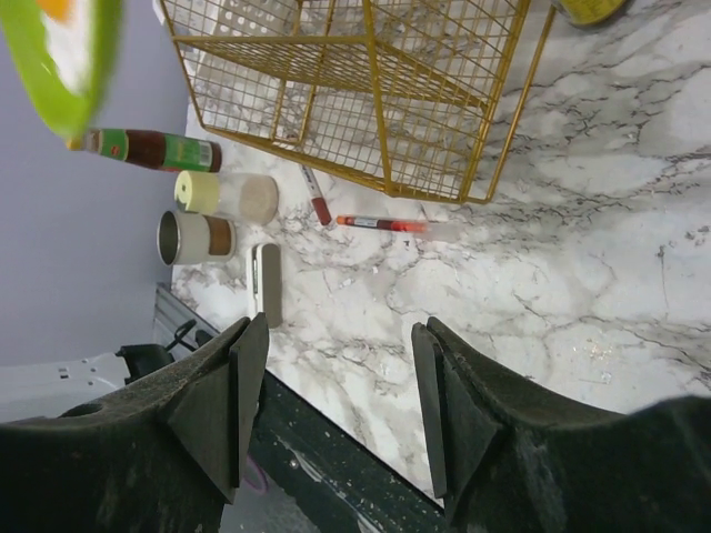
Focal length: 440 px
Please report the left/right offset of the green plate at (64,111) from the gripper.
Left by 11.3 cm
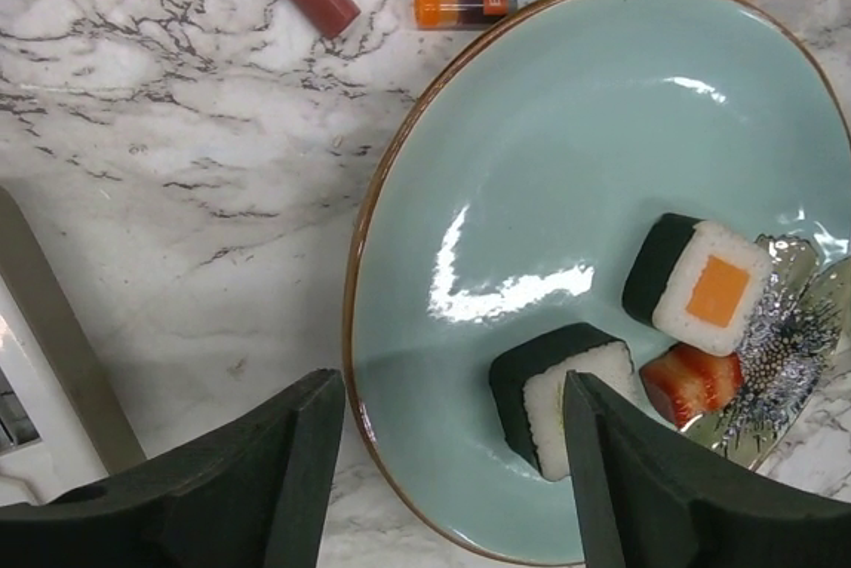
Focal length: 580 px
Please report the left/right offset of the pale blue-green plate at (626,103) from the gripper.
Right by 5.6 cm
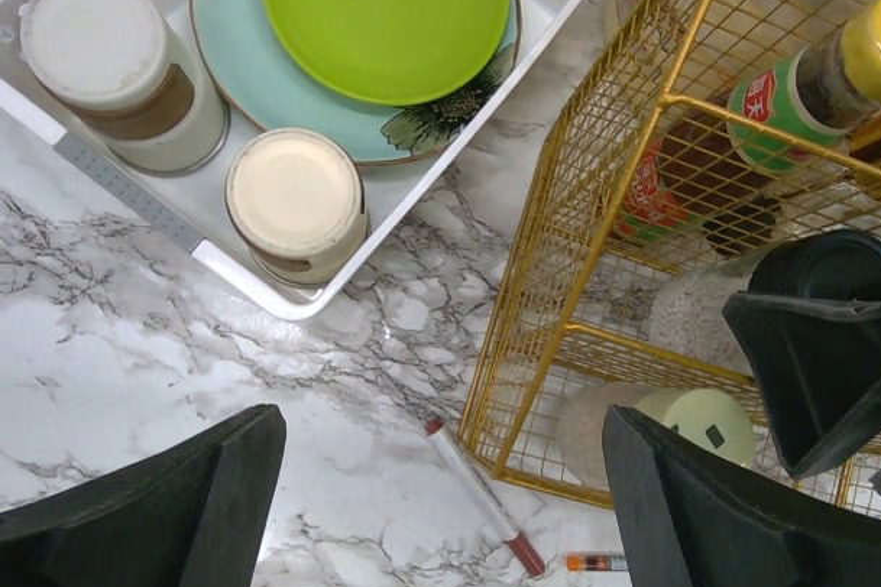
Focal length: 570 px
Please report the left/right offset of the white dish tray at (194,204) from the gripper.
Left by 16.3 cm
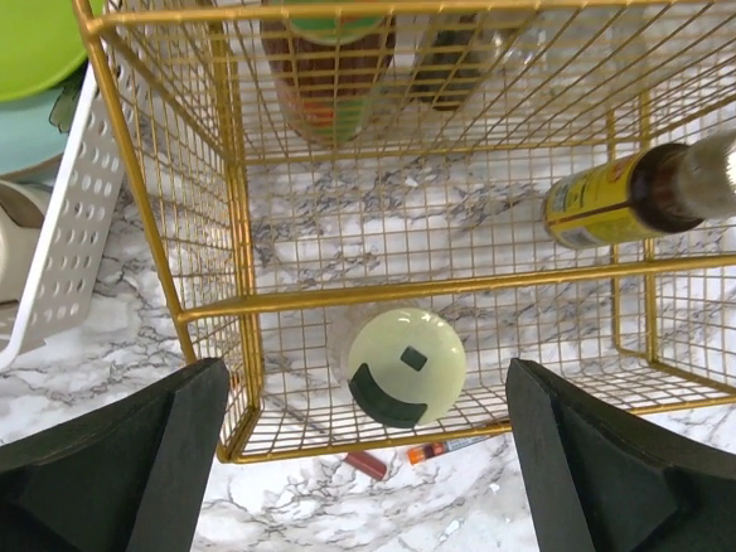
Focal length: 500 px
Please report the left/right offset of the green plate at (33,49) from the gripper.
Left by 19.7 cm
